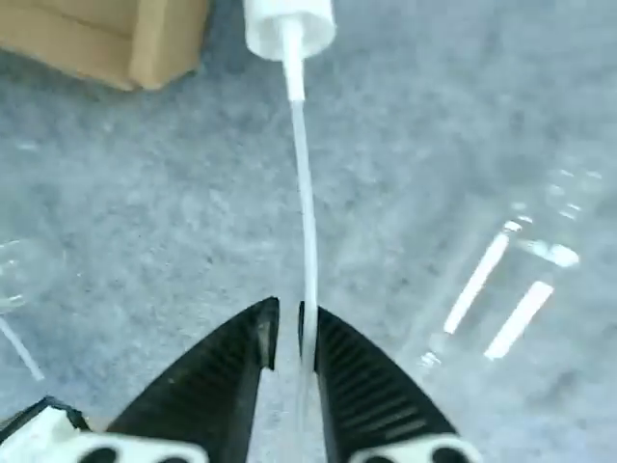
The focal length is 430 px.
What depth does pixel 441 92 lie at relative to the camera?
5.67 inches

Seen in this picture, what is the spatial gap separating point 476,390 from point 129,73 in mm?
194

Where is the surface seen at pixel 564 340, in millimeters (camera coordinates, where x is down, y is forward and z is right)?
(48, 190, 107)

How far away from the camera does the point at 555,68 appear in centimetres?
13.9

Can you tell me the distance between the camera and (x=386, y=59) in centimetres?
14.0

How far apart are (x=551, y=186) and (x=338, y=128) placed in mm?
80

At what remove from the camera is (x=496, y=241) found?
170 millimetres

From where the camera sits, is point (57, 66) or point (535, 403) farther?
point (535, 403)

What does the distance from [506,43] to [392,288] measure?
9.9 cm

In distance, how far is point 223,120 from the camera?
6.03 inches

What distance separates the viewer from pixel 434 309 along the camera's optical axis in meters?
0.187

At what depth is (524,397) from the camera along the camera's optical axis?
20.7 cm

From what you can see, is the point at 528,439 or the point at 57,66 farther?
the point at 528,439

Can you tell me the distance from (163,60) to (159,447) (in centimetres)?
8.8

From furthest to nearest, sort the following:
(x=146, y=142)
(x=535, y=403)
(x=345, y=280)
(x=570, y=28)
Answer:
1. (x=535, y=403)
2. (x=345, y=280)
3. (x=146, y=142)
4. (x=570, y=28)

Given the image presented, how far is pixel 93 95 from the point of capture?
153 mm

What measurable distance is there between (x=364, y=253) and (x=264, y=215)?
0.043 meters

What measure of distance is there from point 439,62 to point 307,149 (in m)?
0.052

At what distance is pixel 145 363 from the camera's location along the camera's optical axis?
210mm

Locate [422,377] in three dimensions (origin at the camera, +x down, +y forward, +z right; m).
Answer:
(0.069, 0.205, 0.048)

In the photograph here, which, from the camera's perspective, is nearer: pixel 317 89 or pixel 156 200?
pixel 317 89

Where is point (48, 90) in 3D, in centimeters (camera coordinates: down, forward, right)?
(-5.0, 15.3, -9.5)

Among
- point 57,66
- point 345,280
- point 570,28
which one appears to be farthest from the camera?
point 345,280
